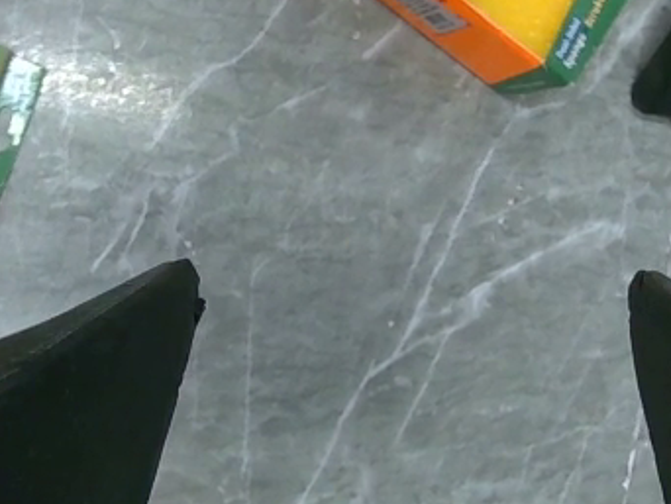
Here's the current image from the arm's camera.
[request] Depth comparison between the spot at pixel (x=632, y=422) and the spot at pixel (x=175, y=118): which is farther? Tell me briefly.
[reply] The spot at pixel (x=632, y=422) is further.
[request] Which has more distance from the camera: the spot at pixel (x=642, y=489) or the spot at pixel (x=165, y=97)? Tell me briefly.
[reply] the spot at pixel (x=642, y=489)
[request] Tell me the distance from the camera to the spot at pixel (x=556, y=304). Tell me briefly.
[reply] Looks like 39.6 cm.
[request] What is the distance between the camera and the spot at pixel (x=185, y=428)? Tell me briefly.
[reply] I'd estimate 35.6 cm.
